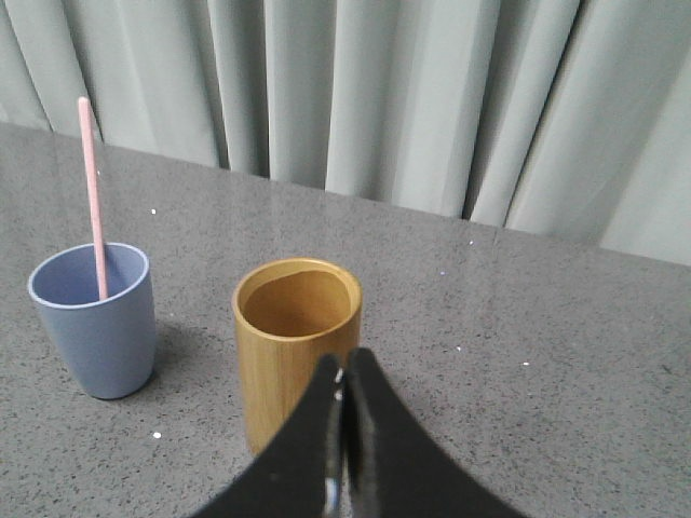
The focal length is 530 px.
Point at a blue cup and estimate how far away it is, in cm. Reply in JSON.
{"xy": [104, 339], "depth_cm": 36.9}
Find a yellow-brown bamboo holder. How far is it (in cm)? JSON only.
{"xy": [298, 304], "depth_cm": 37.7}
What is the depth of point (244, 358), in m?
0.322
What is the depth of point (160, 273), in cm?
55.7
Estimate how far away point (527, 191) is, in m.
0.632
